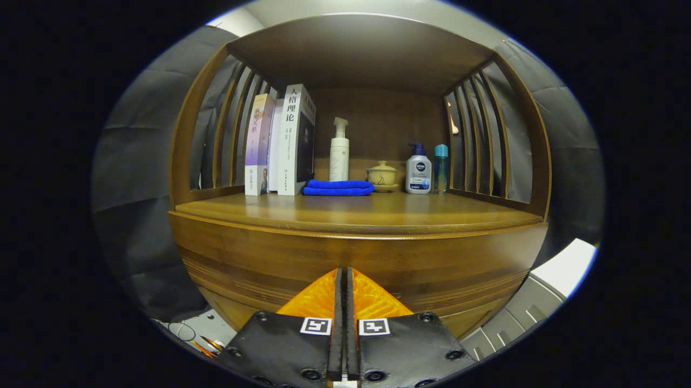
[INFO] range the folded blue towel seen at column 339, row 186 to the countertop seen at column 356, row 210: 14.0 centimetres.
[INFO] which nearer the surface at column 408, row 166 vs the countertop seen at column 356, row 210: The countertop seen at column 356, row 210.
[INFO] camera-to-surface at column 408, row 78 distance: 35.3 centimetres.
